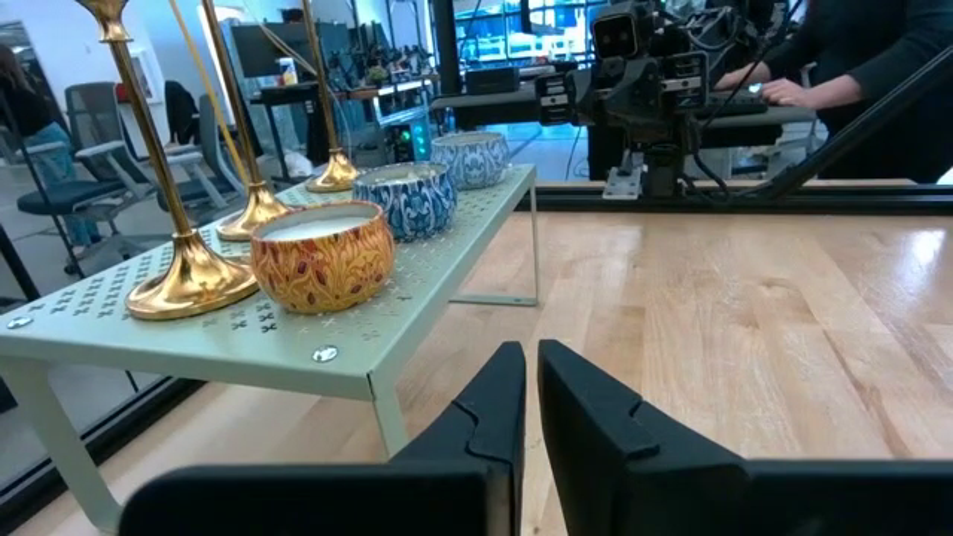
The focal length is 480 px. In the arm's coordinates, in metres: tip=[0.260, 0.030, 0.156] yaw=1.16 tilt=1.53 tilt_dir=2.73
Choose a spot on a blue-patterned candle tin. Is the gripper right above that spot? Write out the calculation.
Blue-patterned candle tin: at (471, 154)
Going straight down, the gripper lands: below the picture
Error right in the picture ≈ -0.017 m
Error up in the picture ≈ 0.269 m
Picture right, in the arm's axes = (cos(yaw), sin(yaw)) = (cos(1.16), sin(1.16)) = (0.399, 0.917)
Picture up, in the arm's axes = (-sin(yaw), cos(yaw)) = (-0.917, 0.399)
Move = error right × picture right + error up × picture up = -0.017 × (0.399, 0.917) + 0.269 × (-0.917, 0.399) = (-0.253, 0.092) m
Target = tip + move = (0.260, 0.030) + (-0.253, 0.092) = (0.007, 0.122) m
Length of the move = √((-0.253)² + 0.092²) = 0.269 m
Lined up (within 0.02 m)? 0.269 ≥ 0.02, so no
